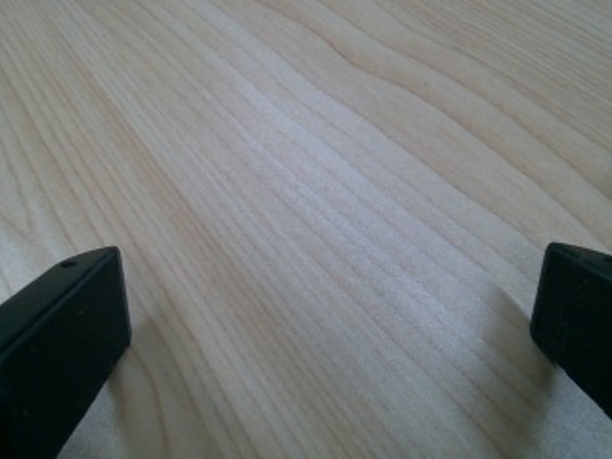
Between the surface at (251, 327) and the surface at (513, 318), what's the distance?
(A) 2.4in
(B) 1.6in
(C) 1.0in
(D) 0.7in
A
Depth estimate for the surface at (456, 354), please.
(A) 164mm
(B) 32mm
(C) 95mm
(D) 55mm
C
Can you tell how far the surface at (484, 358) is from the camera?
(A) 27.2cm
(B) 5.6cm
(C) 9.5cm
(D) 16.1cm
C
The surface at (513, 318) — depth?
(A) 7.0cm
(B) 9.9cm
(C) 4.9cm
B
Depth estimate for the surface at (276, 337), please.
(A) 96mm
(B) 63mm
A
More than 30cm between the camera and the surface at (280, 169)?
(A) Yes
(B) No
B
